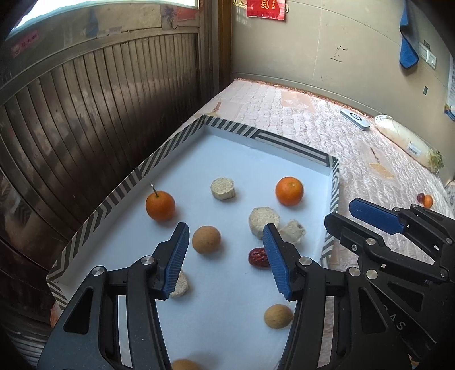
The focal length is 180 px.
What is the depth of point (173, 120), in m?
0.491
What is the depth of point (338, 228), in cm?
10.9
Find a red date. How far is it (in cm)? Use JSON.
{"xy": [258, 258], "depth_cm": 14.5}
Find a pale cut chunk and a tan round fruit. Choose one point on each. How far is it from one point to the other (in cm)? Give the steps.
Pale cut chunk: at (293, 231), depth ≈ 14.9 cm
Tan round fruit: at (206, 239), depth ≈ 15.0 cm
Difference in the image plane ≈ 7.9 cm
Depth difference = 15.0 - 14.9 = 0.1 cm
Straight-line distance = sqrt(difference in the image plane^2 + depth difference^2) = sqrt(7.9^2 + 0.1^2) = 7.9 cm
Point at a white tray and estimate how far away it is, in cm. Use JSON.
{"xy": [256, 168], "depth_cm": 24.1}
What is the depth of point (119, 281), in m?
0.063
